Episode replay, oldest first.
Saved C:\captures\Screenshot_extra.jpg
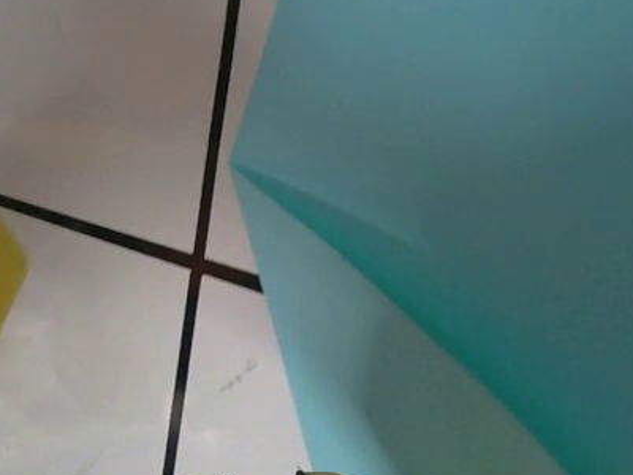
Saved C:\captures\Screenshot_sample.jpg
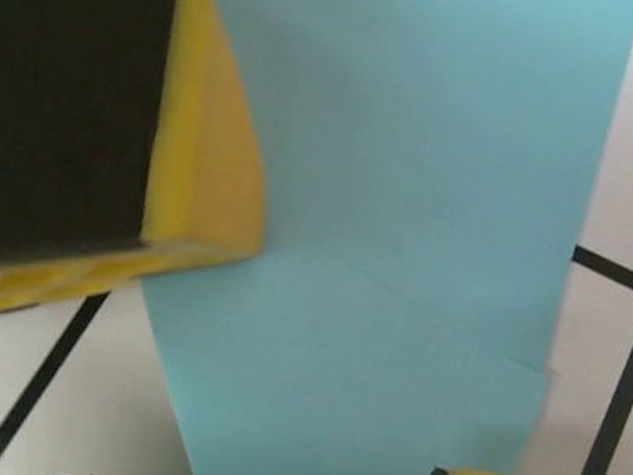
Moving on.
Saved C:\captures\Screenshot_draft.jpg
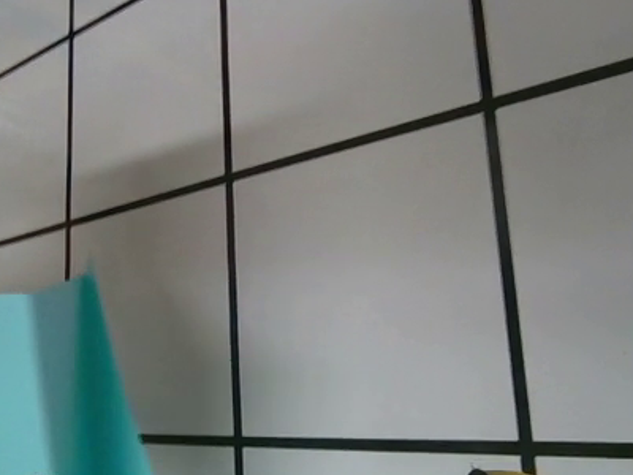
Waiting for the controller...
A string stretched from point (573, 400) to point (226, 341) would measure 11.9 cm.
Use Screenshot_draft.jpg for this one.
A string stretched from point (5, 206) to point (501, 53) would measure 25.9 cm.
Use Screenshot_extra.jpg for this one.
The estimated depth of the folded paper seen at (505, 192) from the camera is 11.0 cm.
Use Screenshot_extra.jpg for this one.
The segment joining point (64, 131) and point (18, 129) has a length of 2.3 cm.
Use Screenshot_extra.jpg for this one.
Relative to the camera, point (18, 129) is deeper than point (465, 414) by 7.0 cm.
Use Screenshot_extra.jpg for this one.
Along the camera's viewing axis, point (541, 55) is 10.7 cm out.
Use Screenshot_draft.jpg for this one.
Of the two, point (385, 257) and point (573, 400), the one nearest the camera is point (573, 400).
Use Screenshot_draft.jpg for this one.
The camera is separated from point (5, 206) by 32.4 cm.
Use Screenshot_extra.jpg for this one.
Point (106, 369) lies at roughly 16.5 cm from the camera.
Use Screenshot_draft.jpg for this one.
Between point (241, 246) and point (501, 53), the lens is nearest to point (501, 53).
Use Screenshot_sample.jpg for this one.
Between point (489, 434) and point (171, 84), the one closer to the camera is point (171, 84).
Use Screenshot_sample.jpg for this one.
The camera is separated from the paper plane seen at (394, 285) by 13.0 cm.
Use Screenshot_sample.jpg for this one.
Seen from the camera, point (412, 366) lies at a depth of 12.3 cm.
